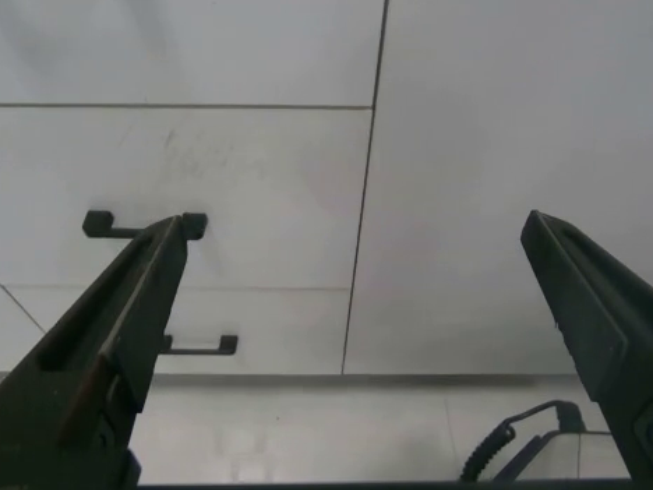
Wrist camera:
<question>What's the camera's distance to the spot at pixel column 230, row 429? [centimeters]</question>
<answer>about 68.7 centimeters</answer>
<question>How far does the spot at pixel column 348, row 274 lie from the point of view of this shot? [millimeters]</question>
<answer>about 460 millimeters</answer>
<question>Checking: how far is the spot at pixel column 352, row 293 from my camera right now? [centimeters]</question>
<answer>about 48.8 centimeters</answer>
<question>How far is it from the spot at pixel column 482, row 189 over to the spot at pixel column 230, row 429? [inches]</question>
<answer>about 20.7 inches</answer>
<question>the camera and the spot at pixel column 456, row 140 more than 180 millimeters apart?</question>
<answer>yep</answer>
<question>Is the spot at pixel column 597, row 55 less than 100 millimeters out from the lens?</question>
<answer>nope</answer>
